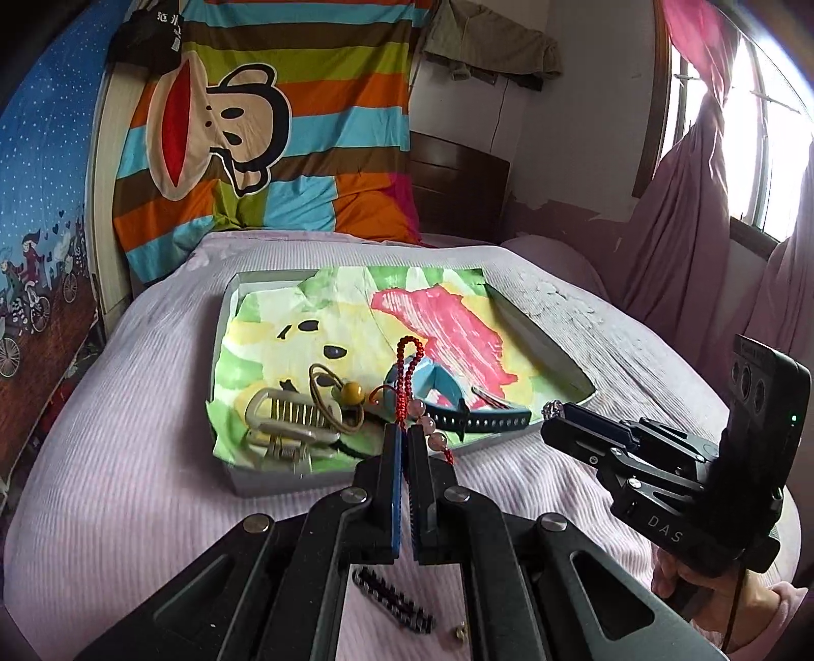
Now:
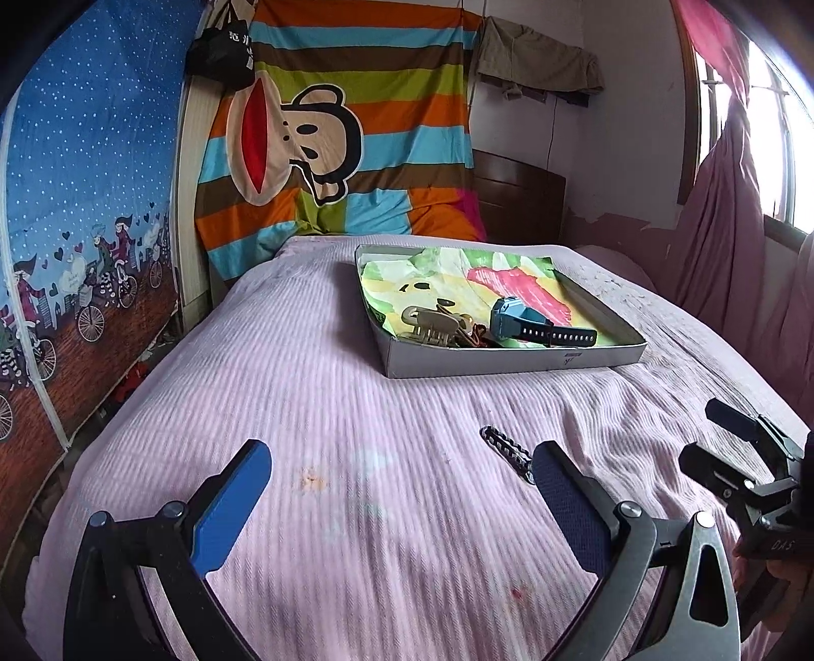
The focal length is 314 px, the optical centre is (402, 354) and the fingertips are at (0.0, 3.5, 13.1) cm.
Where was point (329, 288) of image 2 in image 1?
[187, 348]
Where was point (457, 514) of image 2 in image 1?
out of view
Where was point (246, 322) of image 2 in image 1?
[86, 426]
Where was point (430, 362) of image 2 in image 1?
[284, 483]
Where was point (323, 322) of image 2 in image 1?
[166, 414]
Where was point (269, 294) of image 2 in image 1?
[122, 363]
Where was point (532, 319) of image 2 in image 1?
[442, 393]
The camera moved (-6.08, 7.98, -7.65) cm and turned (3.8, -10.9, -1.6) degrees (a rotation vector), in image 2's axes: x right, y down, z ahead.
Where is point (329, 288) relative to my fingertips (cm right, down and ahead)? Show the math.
Match in image 1: (187, 348)
Lens distortion: noticeable, but triangulation still works here
With the camera's turn undone = (187, 348) rotated by (-3.8, 10.9, 1.6) degrees = (265, 364)
Disparity in y = 364 - 288 = 76 px
Pixels from centre = 364 - 354 = 10 px
Depth = (focal length · move down - pixels from centre · move ahead) / disparity = (314 · 7.98 - 10 · (-7.65)) / 76 = (2505.72 - (-76.5)) / 76 = 2582.22 / 76 = 34.0 cm
Right of the camera ≈ -8.2 cm
Down from the camera ≈ -7.4 cm
Offset = (right, down, depth) - fingertips = (-8.2, -7.4, 34.0) - (0.0, 3.5, 13.1) = (-8.2, -10.9, 20.9) cm
Between the fingers? no
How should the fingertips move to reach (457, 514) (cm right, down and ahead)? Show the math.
Match in image 1: out of view, so can't triangulate
Estimated depth ≈ 14.5 cm
Right of the camera ≈ 2.8 cm
Down from the camera ≈ 8.2 cm
Offset = (right, down, depth) - fingertips = (2.8, 8.2, 14.5) - (0.0, 3.5, 13.1) = (2.8, 4.7, 1.4) cm
Between the fingers? no
